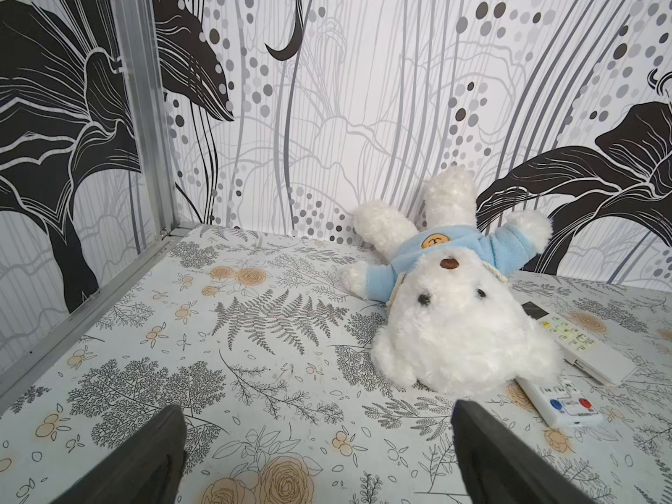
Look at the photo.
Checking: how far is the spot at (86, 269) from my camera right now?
34.8 centimeters
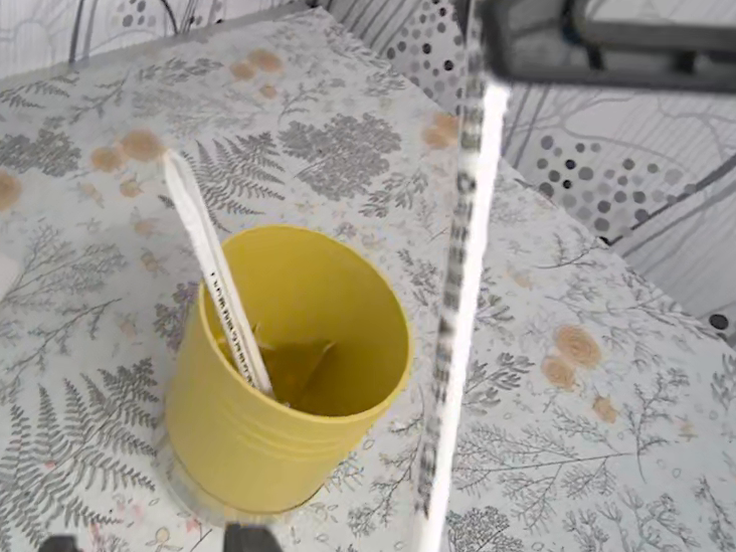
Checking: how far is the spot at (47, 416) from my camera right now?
42.7 centimeters
